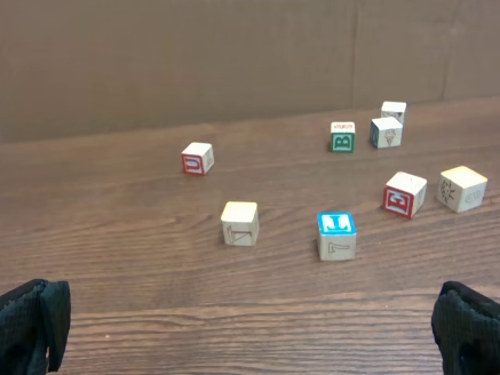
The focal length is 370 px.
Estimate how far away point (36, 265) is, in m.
0.36
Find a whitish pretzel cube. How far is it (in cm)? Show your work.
Location: (462, 184)
Edge pixels: (454, 209), (467, 168)
Size in pixels = sqrt((467 - 454)**2 + (209 - 168)**2) = 43 px
Real size ~ 4.3 cm
Depth = focal length * real size / size in pixels = 370 * 4.3 / 43 = 37.0 cm
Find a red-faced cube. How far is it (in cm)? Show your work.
Location: (404, 192)
Edge pixels: (397, 214), (410, 175)
Size in pixels = sqrt((410 - 397)**2 + (214 - 175)**2) = 41 px
Real size ~ 4.0 cm
Depth = focal length * real size / size in pixels = 370 * 4.0 / 41 = 36.1 cm
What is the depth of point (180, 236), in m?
0.38
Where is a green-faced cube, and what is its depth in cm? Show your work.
Location: (341, 128)
Edge pixels: (342, 122), (342, 152)
Size in pixels = 152 - 122 = 30 px
Real size ~ 3.8 cm
Depth = focal length * real size / size in pixels = 370 * 3.8 / 30 = 46.9 cm
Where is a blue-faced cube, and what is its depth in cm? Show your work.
Location: (339, 231)
Edge pixels: (337, 212), (337, 260)
Size in pixels = 260 - 212 = 48 px
Real size ~ 4.2 cm
Depth = focal length * real size / size in pixels = 370 * 4.2 / 48 = 32.4 cm
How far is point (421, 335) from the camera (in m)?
0.26
